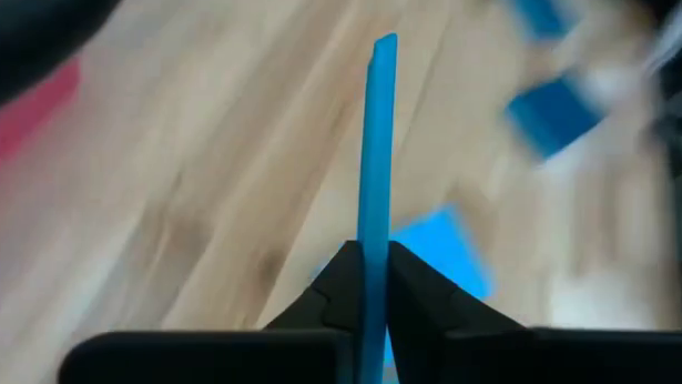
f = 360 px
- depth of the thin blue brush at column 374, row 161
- Approx. 9.5 cm.
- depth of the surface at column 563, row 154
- Approx. 32.7 cm.
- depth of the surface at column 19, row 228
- Approx. 17.2 cm.
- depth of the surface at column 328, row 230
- Approx. 22.4 cm.
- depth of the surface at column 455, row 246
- Approx. 23.1 cm.
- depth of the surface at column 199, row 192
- Approx. 20.7 cm.
